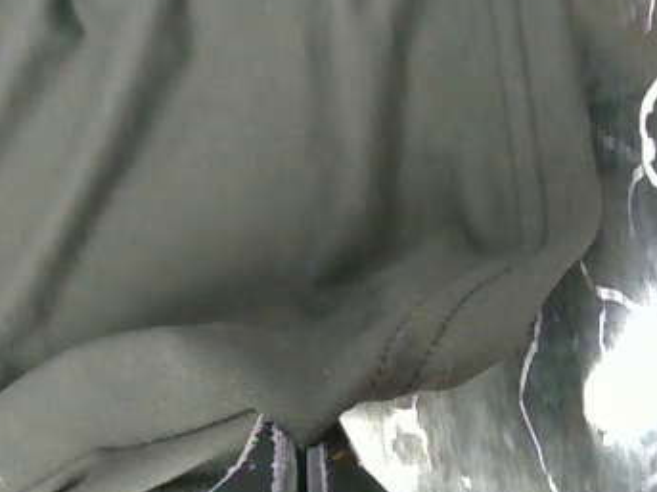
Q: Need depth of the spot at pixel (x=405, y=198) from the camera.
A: Close to 213 millimeters.
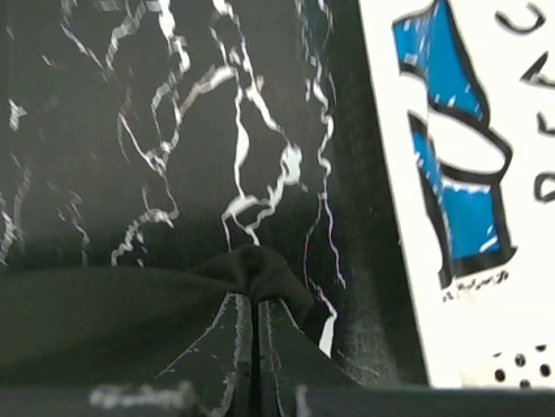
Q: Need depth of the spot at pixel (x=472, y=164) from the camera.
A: Close to 241 millimeters.
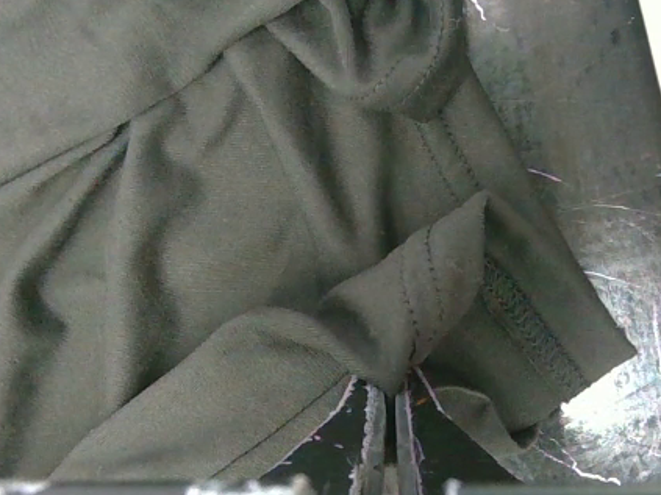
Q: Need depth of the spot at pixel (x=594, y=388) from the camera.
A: Close to 153 millimeters.
